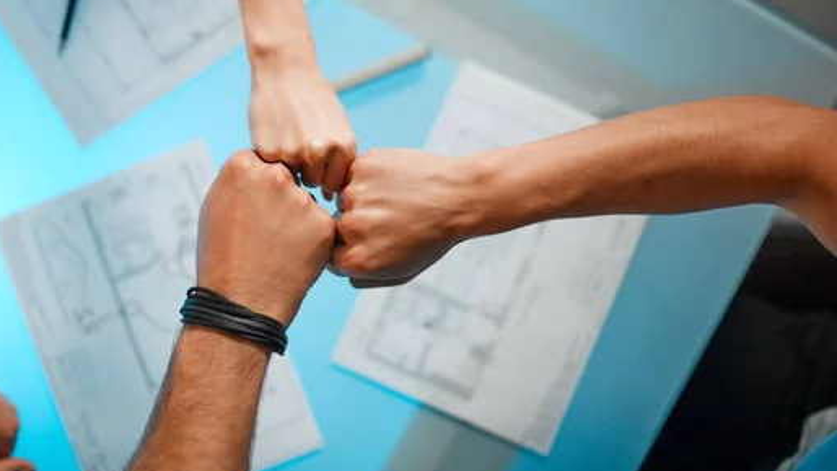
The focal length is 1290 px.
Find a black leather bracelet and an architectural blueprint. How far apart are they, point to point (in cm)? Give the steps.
Black leather bracelet: pixel (232, 318), depth ≈ 87.2 cm
Architectural blueprint: pixel (497, 289), depth ≈ 106.8 cm
Gap in the image plane ≈ 20.1 cm
Depth gap = 106.8 - 87.2 = 19.6 cm
Distance = √(gap in the image plane² + depth gap²) = √(20.1² + 19.6²) = 28.1 cm
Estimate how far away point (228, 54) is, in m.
1.073
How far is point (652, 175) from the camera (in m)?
0.931
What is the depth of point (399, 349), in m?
1.060
